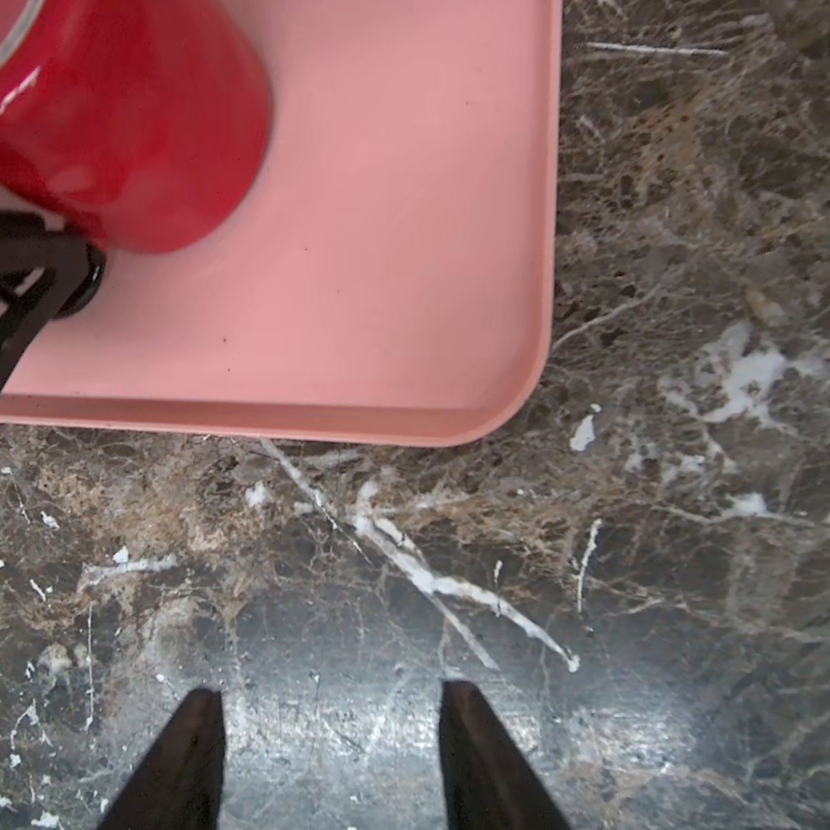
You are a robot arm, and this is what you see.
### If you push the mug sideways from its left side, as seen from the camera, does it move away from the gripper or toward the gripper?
Toward the gripper.

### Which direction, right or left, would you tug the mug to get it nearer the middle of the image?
Right.

